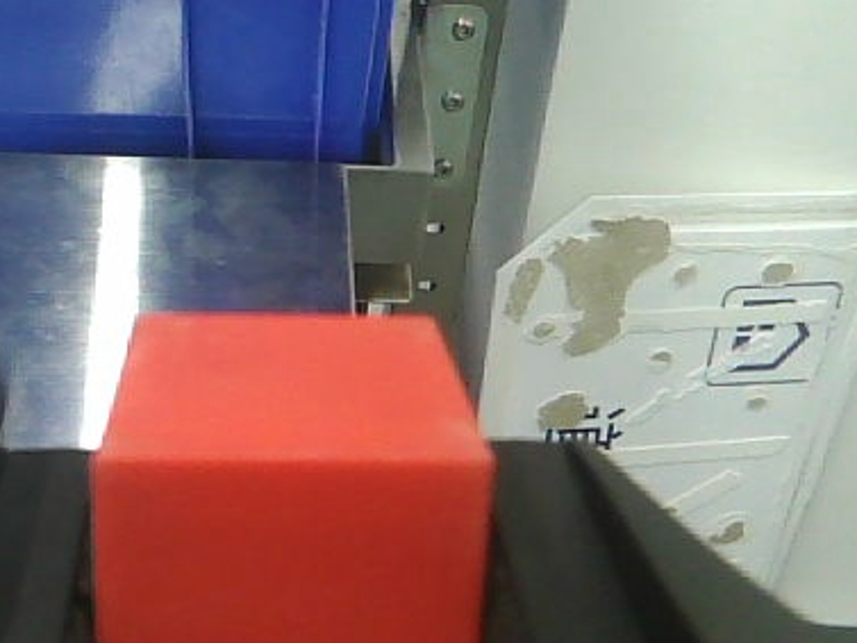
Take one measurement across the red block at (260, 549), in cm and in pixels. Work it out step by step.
Real span ≈ 3.0 cm
Edges: (95, 548), (484, 551)
Apparent span = sqrt((484 - 95)^2 + (551 - 548)^2) = 389 px
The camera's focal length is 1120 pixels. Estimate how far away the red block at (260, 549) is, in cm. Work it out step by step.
Distance from the camera = focal length * real span / apparent span = 1120 * 3.0 / 389 = 8.6 cm
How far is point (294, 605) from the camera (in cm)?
8.7
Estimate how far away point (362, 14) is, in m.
0.523
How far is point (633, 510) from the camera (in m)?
0.088
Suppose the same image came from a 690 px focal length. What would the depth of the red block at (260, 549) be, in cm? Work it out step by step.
Distance from the camera = focal length * real span / apparent span = 690 * 3.0 / 389 = 5.3 cm
